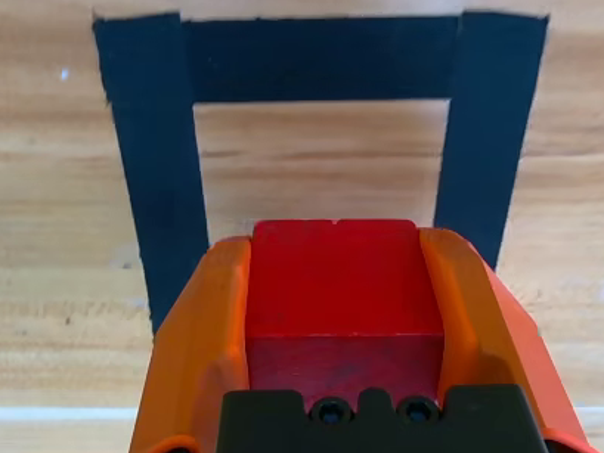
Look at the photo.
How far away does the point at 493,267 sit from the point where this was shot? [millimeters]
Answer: 167 mm.
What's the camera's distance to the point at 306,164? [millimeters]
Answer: 149 mm.
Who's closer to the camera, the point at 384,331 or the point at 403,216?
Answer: The point at 384,331.
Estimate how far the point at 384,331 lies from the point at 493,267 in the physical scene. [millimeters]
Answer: 69 mm.
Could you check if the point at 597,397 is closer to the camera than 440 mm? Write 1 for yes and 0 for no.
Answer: 1
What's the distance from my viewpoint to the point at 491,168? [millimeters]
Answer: 150 mm.
